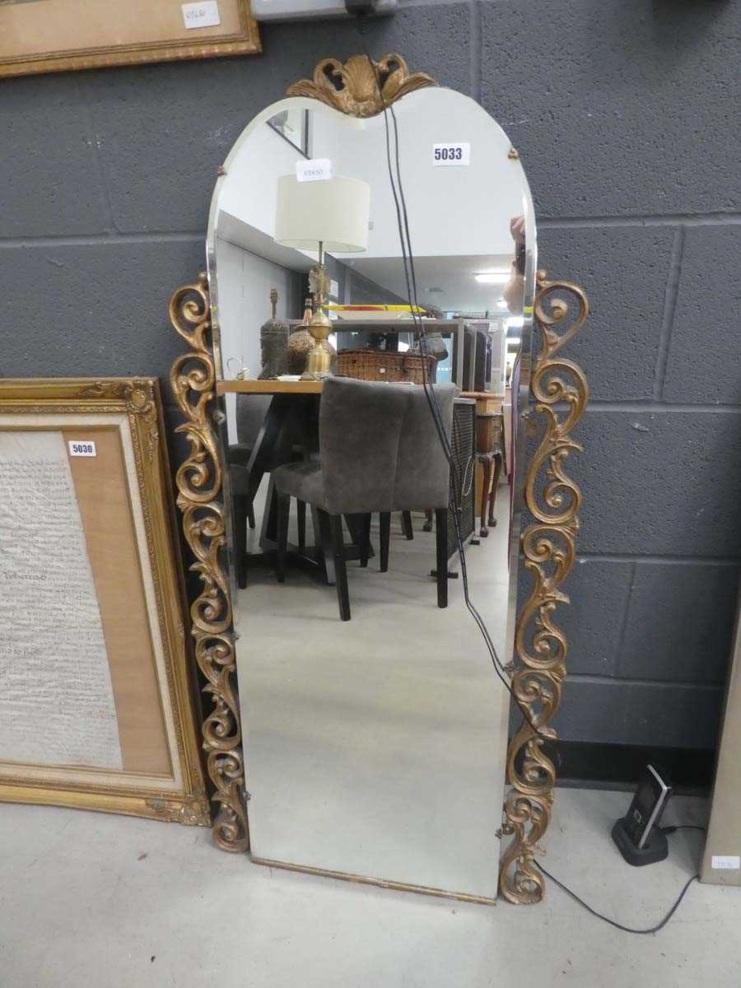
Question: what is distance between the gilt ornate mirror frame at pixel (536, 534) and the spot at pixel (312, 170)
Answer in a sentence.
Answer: A string stretched from the gilt ornate mirror frame at pixel (536, 534) to the spot at pixel (312, 170) would measure 56.3 cm.

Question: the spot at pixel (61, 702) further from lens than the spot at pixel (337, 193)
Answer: yes

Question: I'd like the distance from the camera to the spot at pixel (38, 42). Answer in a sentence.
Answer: The distance from the camera to the spot at pixel (38, 42) comes out to 86.4 cm.

